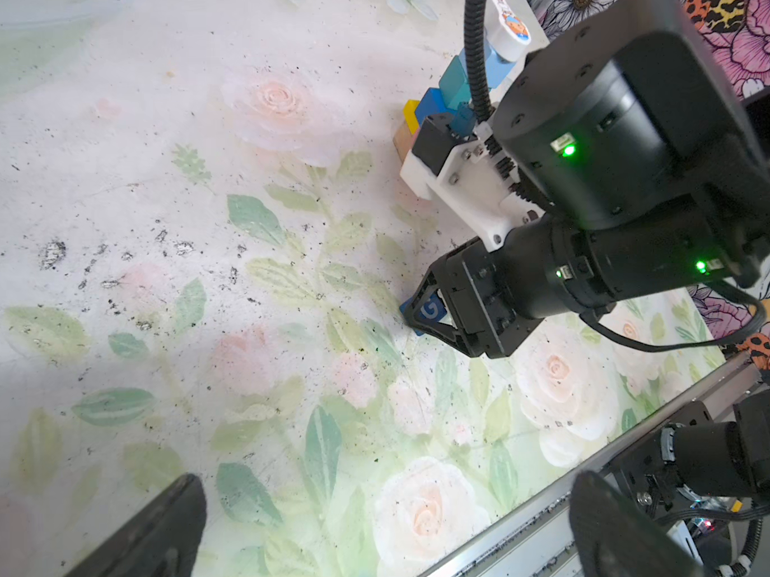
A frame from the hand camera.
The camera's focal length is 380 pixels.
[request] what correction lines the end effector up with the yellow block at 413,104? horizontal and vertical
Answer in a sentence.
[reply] Shift 2.7 centimetres to the right and 6.7 centimetres up.
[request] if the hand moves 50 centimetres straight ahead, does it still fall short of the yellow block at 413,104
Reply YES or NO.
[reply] NO
